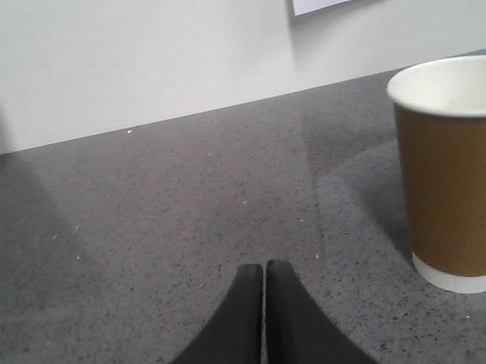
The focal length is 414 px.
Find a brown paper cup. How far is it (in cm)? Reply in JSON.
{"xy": [467, 169], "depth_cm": 21.3}
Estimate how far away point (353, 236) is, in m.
0.316
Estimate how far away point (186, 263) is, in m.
0.317
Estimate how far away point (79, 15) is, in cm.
53.4
